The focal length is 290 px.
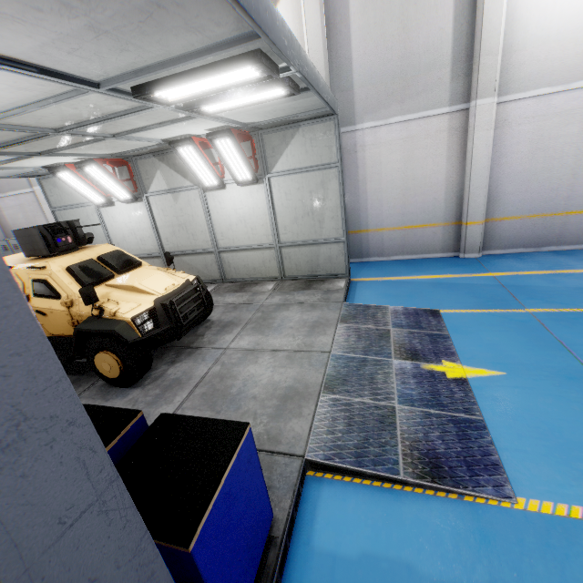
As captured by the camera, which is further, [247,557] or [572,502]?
[572,502]

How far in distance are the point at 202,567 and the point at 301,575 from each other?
1.35 meters

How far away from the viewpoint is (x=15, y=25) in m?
1.95

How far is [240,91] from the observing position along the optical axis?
12.9 feet

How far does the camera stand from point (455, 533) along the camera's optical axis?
2.54m

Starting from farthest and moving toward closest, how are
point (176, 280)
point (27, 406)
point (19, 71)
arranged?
point (176, 280) > point (19, 71) > point (27, 406)

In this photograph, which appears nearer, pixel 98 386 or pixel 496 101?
pixel 98 386

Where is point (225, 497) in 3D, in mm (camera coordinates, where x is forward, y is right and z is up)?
(1812, -411, -1283)

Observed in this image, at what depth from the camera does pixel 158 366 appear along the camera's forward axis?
17.5 ft

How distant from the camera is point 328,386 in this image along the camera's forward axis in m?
4.20

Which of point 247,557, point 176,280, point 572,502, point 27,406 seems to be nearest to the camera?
point 27,406

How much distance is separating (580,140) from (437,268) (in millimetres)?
4467

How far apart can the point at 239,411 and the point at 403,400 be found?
2.22 m

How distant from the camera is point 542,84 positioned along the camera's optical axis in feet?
23.2

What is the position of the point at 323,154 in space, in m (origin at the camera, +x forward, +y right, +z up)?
(7.17, 0.80, 3.37)

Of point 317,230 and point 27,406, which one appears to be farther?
point 317,230

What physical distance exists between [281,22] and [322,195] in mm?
4744

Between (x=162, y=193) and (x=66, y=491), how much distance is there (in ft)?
30.3

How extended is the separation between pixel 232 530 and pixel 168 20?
3.61 m

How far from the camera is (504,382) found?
406cm

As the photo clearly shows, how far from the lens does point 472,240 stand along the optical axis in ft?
28.2

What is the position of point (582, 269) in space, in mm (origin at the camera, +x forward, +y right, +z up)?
(6984, 6973, 535)

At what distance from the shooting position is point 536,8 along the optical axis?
6605mm
